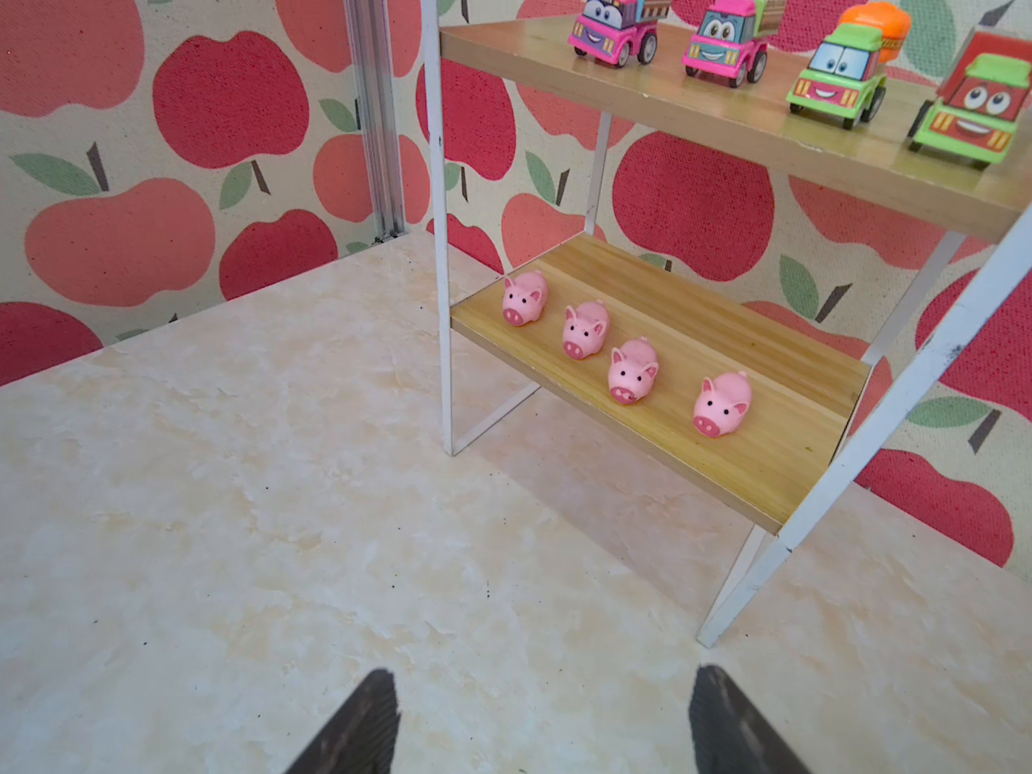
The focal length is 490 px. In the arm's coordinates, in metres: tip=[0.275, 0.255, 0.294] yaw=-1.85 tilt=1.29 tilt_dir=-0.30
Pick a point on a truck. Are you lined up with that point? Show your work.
Truck: at (838, 85)
Where the gripper would land if lowered vertically: below the image
Offset right in the image: about 0.117 m
Offset up in the image: about 0.196 m
Image right, in the arm's axes = (cos(yaw), sin(yaw)) = (cos(-1.85), sin(-1.85)) = (-0.276, -0.961)
Image up, in the arm's axes = (-sin(yaw), cos(yaw)) = (0.961, -0.276)
Move = offset right * image right + offset up * image up = 0.117 * (-0.276, -0.961) + 0.196 * (0.961, -0.276) = (0.156, -0.167) m
Target = tip + move = (0.275, 0.255) + (0.156, -0.167) = (0.431, 0.088) m
Distance to move = sqrt(0.156^2 + (-0.167)^2) = 0.229 m
Lined up (within 0.02 m)? 0.229 >= 0.02, so no
